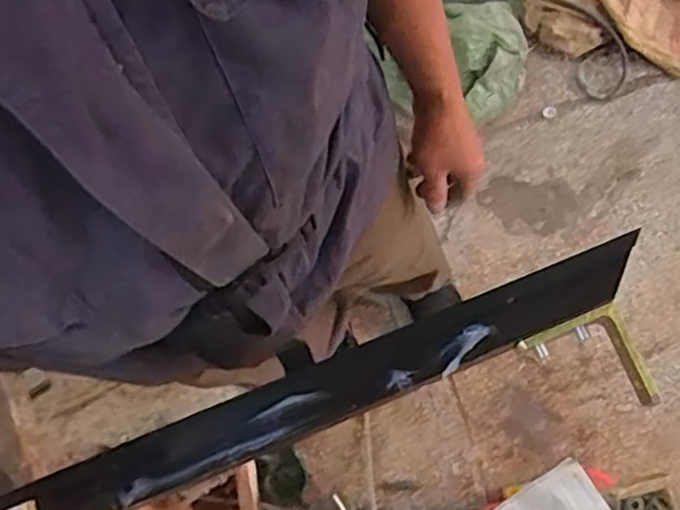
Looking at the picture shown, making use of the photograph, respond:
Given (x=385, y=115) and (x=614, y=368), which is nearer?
(x=385, y=115)

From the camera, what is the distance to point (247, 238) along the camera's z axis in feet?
1.257

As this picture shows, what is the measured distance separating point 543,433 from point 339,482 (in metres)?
0.411

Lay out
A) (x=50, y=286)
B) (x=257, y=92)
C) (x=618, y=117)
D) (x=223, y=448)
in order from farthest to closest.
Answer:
(x=618, y=117)
(x=223, y=448)
(x=50, y=286)
(x=257, y=92)

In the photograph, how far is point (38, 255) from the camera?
0.329 meters

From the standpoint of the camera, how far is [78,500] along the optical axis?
0.449m

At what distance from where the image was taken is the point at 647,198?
1.378m

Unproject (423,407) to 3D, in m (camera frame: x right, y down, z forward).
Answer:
(0.173, 0.307, 1.368)

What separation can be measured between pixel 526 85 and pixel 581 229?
36.2 centimetres

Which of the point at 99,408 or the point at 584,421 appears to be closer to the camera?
the point at 584,421

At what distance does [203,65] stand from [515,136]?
1288 millimetres

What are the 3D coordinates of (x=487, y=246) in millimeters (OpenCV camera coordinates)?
(318, -18, 1426)

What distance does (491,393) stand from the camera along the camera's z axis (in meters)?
1.354

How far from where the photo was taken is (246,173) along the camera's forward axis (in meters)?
0.344

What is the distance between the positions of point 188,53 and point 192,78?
0.040ft

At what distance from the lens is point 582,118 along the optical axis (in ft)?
4.790

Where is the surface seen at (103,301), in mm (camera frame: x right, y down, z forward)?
(-116, 23, 377)

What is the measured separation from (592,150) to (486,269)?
1.193ft

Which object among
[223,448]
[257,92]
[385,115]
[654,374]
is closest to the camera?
[257,92]

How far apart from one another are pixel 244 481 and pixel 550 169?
0.895 metres

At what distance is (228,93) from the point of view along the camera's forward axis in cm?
30.8

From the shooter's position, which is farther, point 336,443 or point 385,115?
point 336,443

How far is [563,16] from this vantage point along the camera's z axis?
58.51 inches
